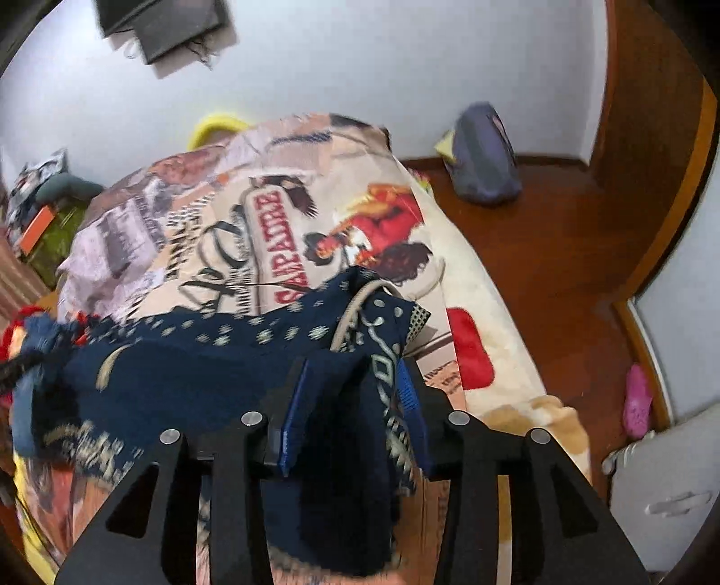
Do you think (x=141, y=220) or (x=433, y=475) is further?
(x=141, y=220)

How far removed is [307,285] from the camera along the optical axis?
30.9 cm

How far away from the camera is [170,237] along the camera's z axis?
432mm

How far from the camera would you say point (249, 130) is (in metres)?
0.507

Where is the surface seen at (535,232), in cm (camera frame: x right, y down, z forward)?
(77.1, -27.7, 95.4)

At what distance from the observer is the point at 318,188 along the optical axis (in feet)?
1.289

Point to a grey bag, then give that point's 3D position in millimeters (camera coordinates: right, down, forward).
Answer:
(484, 153), at (573, -625, 976)

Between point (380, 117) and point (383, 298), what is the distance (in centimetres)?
121.0

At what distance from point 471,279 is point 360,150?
0.984 ft

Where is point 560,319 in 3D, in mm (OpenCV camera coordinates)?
(693, 68, 729)

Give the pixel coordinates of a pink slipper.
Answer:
(637, 401)

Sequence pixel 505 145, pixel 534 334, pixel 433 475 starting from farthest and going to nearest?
1. pixel 505 145
2. pixel 534 334
3. pixel 433 475

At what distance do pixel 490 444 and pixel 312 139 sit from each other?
53.3cm

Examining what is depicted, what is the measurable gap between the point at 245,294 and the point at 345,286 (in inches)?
4.64

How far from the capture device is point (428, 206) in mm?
398

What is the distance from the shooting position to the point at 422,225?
0.357m

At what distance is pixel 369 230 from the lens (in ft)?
1.173

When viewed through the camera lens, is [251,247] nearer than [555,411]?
No

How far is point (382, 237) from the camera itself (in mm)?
350
